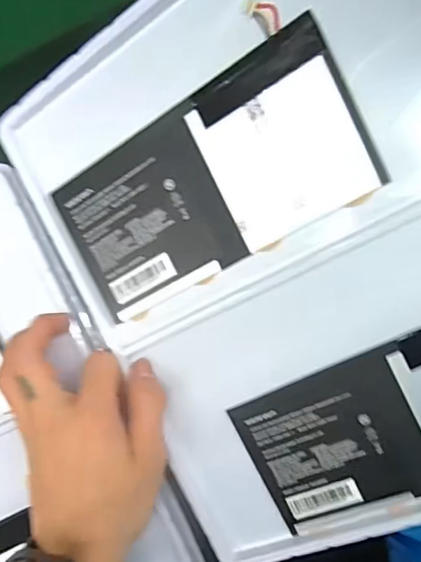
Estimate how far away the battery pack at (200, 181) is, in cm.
28.4
